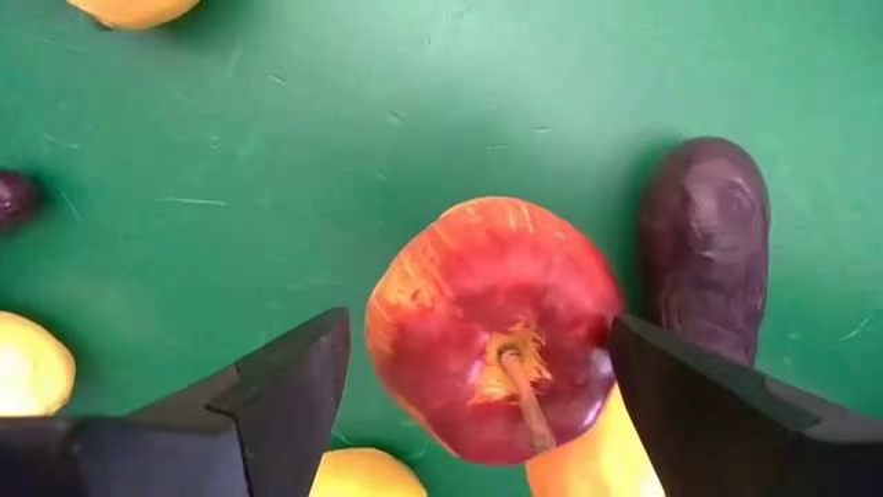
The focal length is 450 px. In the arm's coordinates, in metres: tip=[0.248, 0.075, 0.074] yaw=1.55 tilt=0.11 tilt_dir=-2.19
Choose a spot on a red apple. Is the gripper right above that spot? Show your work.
Red apple: pixel (494, 345)
Where the gripper would land: (483, 326)
Offset right in the picture ~ 0.003 m
Offset up in the picture ~ -0.001 m
Picture right, in the arm's axes = (cos(yaw), sin(yaw)) = (cos(1.55), sin(1.55)) = (0.021, 1.000)
Picture up, in the arm's axes = (-sin(yaw), cos(yaw)) = (-1.000, 0.021)
Move = offset right * picture right + offset up * picture up = 0.003 * (0.021, 1.000) + (-0.001) * (-1.000, 0.021) = (0.001, 0.003) m
Target = tip + move = (0.248, 0.075) + (0.001, 0.003) = (0.249, 0.078) m
Length of the move = sqrt(0.001**2 + 0.003**2) = 0.003 m
Lined up (within 0.02 m)? 0.003 < 0.02, so yes
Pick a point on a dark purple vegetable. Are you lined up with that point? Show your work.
Dark purple vegetable: pixel (704, 242)
Where the gripper would land: (483, 326)
Offset right in the picture ~ 0.071 m
Offset up in the picture ~ 0.010 m
Picture right, in the arm's axes = (cos(yaw), sin(yaw)) = (cos(1.55), sin(1.55)) = (0.021, 1.000)
Picture up, in the arm's axes = (-sin(yaw), cos(yaw)) = (-1.000, 0.021)
Move = offset right * picture right + offset up * picture up = 0.071 * (0.021, 1.000) + 0.010 * (-1.000, 0.021) = (-0.009, 0.071) m
Target = tip + move = (0.248, 0.075) + (-0.009, 0.071) = (0.239, 0.146) m
Length of the move = sqrt((-0.009)**2 + 0.071**2) = 0.072 m
Lined up (within 0.02 m)? 0.072 >= 0.02, so no
